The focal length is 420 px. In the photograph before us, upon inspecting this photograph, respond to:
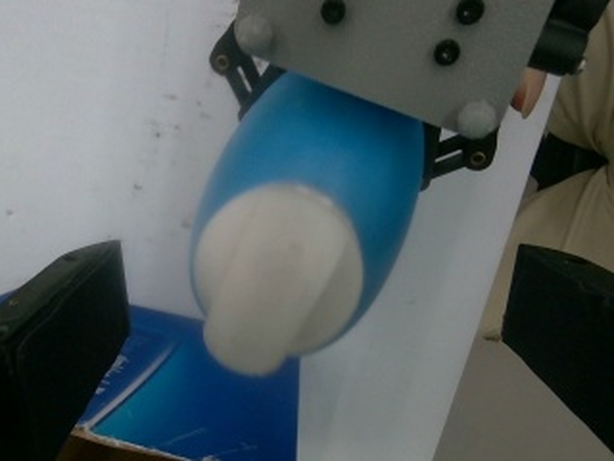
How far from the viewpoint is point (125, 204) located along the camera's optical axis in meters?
0.338

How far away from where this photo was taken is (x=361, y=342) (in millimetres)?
364

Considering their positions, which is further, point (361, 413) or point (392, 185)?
point (361, 413)

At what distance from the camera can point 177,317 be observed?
1.140 feet

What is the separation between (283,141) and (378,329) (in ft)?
0.935

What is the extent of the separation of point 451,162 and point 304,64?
0.288ft

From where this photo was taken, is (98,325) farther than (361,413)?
No

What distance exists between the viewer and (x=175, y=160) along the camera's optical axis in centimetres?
33.3

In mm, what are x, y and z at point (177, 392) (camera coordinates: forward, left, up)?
(245, 78, -98)

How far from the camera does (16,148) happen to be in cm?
32.9

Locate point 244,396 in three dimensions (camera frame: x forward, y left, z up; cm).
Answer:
(25.8, 3.9, -10.4)

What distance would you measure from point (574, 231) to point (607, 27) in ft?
0.679

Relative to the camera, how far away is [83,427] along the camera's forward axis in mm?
198

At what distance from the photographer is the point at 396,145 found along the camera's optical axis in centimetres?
12.2

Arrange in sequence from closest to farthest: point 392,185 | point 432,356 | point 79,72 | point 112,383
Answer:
point 392,185 < point 112,383 < point 79,72 < point 432,356

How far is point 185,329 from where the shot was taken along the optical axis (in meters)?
0.329

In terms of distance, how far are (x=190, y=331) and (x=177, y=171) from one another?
130mm
